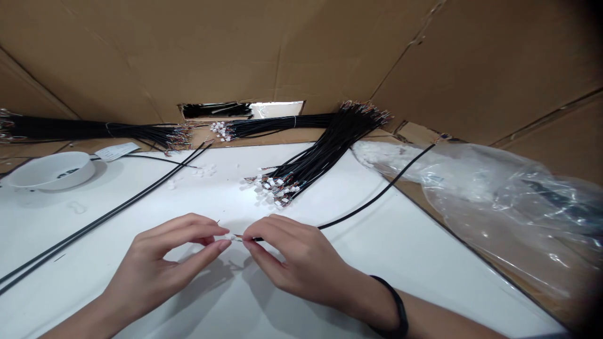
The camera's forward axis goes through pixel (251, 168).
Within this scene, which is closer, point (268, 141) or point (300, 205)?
point (300, 205)

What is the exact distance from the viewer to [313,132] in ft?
1.543

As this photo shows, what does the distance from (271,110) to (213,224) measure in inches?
24.59

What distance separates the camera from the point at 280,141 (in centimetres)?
43.4

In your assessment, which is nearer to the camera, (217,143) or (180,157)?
(180,157)

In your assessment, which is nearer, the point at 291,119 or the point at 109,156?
the point at 109,156

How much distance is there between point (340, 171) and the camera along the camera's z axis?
343 mm

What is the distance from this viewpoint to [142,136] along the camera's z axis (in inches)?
16.48

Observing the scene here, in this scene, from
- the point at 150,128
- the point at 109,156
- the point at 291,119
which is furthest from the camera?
the point at 291,119

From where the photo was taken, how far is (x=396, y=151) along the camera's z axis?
1.256ft

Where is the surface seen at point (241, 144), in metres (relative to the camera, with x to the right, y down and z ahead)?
(-0.027, -0.092, 0.422)

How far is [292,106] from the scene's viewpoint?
0.654 metres

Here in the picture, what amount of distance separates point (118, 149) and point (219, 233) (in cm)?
41.4

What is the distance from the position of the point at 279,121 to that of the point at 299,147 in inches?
5.33

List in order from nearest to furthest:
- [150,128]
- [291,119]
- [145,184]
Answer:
1. [145,184]
2. [150,128]
3. [291,119]

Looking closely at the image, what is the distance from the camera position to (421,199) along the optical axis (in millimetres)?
280

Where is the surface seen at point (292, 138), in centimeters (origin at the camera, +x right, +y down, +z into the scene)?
(12.3, -12.0, 44.5)

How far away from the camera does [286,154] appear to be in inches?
15.48

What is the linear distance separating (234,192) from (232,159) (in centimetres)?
12.1

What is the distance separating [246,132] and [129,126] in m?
0.321

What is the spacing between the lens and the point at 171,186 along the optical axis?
1.001 feet

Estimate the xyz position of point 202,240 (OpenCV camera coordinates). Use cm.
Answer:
(-5.9, 11.5, 18.0)

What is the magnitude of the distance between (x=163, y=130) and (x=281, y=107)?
1.588 ft
